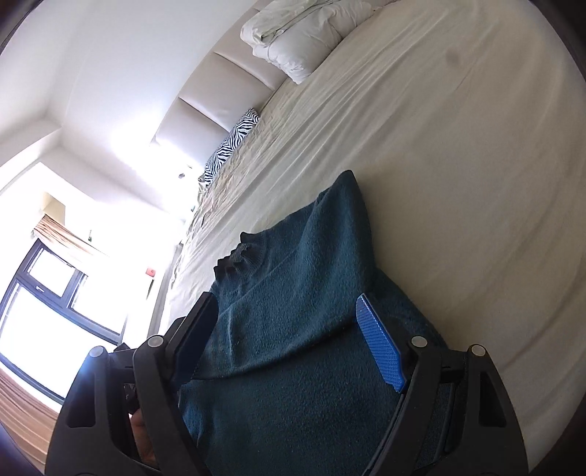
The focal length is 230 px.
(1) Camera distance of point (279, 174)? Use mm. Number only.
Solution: 501
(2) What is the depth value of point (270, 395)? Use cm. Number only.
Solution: 20.5
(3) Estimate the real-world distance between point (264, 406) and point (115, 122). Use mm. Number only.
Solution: 2495
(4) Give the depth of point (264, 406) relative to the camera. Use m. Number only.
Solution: 0.202
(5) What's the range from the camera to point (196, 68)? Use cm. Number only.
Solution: 129.5
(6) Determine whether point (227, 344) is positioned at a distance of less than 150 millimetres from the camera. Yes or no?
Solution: no
